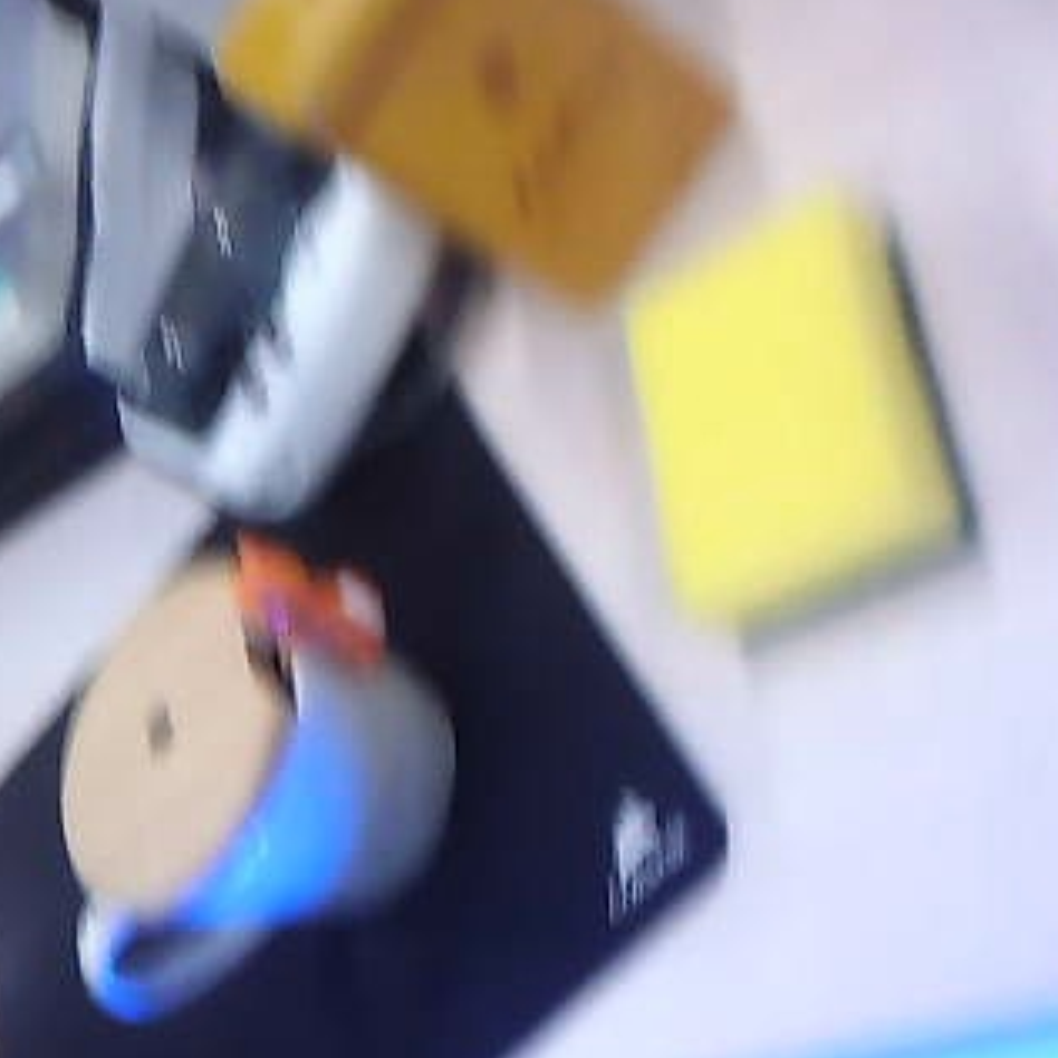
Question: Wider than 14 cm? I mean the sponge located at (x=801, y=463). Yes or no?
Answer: No

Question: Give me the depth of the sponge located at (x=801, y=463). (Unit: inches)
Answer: 14.4 in

